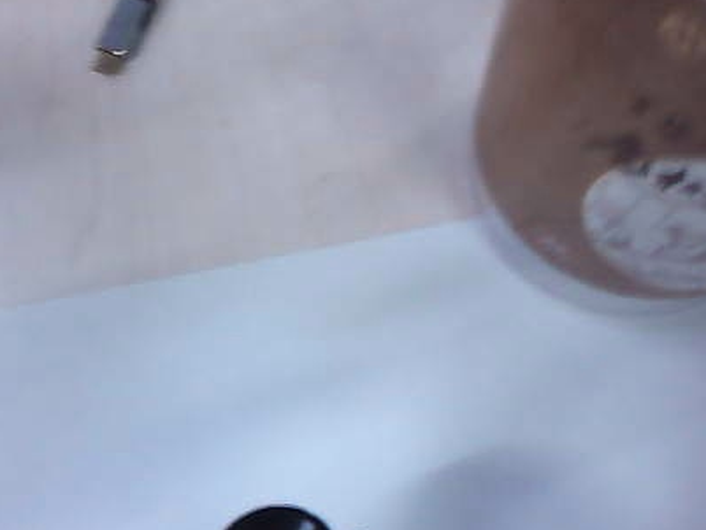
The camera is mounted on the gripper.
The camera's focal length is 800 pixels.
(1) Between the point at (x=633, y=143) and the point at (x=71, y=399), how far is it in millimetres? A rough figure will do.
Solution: 175
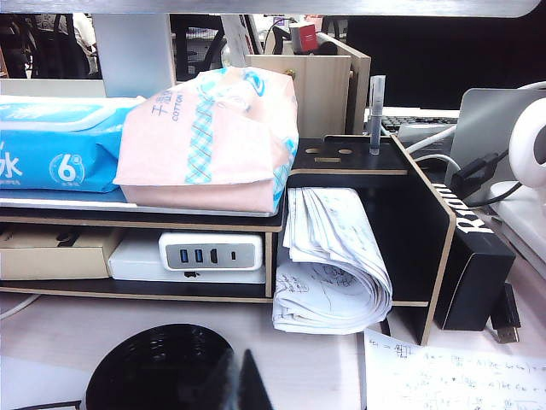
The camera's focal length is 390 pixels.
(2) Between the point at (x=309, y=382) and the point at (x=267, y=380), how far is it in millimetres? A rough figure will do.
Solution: 32
